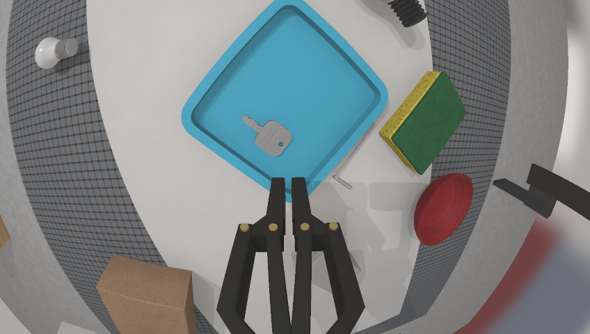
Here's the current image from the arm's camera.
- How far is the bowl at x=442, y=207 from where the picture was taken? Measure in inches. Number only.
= 10.2
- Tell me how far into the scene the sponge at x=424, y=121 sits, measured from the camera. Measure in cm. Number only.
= 18.0
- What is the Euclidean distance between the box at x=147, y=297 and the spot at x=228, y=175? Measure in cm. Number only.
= 14.9
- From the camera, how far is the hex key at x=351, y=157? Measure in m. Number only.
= 0.204
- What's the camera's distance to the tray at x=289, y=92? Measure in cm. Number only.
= 17.3
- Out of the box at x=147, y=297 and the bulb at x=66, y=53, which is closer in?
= bulb
